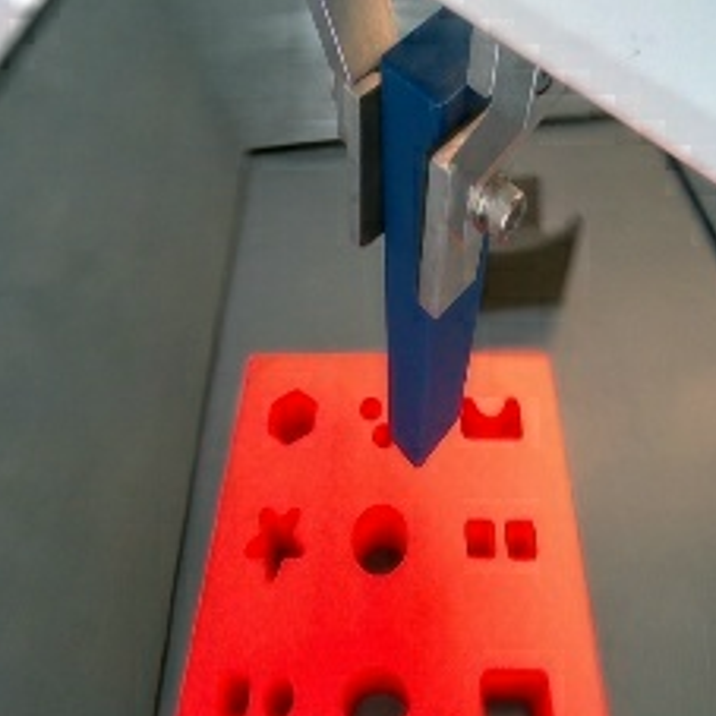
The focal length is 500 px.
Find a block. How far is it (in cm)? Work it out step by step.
Position in the image: (354, 594)
Endpoints: (212, 551), (578, 551)
Size in pixels = 578 - 212 = 366 px
Real size ~ 22.7 cm
Distance from the camera = focal length * real size / size in pixels = 500 * 22.7 / 366 = 31.0 cm
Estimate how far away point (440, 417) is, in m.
0.21
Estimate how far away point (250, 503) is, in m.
0.33
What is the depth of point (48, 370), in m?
0.34
